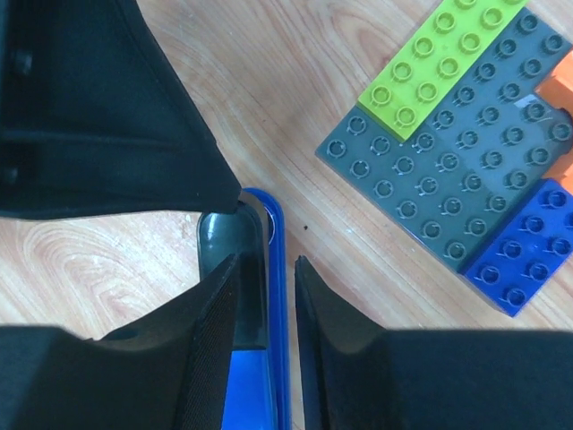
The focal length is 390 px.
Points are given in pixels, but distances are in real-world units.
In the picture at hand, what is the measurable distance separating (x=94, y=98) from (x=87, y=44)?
14 millimetres

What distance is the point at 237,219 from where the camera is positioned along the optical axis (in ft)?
0.492

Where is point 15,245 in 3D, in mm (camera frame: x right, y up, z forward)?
(-157, -18, 219)

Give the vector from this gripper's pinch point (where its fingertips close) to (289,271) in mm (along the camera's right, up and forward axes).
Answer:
(9, -12, 62)

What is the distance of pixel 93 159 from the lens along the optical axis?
0.367ft

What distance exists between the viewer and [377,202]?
7.82 inches

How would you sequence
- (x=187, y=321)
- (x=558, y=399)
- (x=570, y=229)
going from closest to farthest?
(x=558, y=399) < (x=187, y=321) < (x=570, y=229)

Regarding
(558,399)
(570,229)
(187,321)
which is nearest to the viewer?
(558,399)

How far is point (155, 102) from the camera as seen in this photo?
111 millimetres

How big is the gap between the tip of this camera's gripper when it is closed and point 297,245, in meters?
0.063

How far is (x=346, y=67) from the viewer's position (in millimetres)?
211

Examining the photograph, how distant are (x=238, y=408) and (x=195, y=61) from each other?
179mm

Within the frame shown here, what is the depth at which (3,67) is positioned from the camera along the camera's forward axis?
0.261 feet

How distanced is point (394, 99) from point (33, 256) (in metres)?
0.216

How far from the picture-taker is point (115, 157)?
0.114 m

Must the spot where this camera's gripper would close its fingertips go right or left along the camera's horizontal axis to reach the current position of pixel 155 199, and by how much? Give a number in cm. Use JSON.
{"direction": "left", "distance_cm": 3.6}

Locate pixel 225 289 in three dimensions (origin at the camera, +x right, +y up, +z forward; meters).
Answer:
(-0.018, -0.021, 0.110)

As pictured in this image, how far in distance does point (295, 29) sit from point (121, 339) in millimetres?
194

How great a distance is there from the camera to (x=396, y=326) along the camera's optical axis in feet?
0.681

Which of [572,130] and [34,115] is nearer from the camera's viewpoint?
[34,115]

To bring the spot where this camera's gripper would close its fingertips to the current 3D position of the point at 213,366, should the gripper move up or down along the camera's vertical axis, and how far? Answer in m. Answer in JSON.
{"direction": "down", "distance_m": 0.017}

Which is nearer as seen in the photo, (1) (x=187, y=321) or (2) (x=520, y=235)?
(1) (x=187, y=321)

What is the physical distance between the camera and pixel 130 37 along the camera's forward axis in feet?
0.321

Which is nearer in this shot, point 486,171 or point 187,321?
point 187,321

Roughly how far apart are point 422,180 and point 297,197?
0.065 meters

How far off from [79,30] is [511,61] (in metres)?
0.199

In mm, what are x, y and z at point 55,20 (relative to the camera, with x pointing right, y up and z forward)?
(-55, 46, 90)
